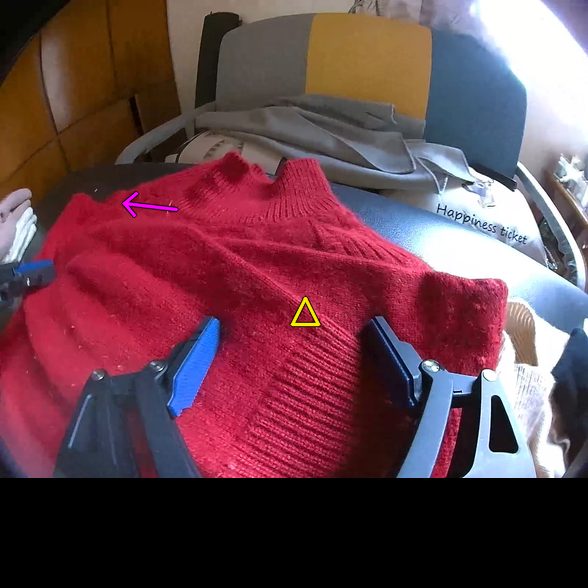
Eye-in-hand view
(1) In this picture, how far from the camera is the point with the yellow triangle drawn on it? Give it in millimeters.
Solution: about 110 mm
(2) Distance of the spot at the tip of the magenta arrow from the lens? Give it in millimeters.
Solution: about 192 mm
